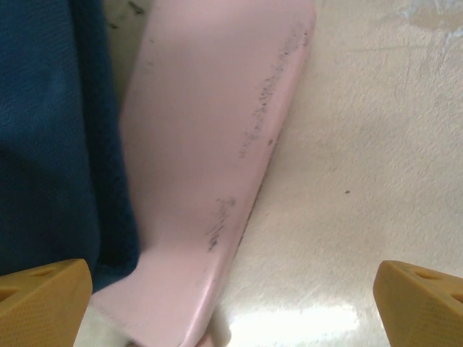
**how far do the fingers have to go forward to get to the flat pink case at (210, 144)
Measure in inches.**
1.5

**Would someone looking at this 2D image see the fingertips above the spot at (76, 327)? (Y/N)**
Y

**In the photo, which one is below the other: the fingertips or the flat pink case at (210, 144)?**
the fingertips

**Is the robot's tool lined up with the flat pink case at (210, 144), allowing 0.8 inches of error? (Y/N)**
N

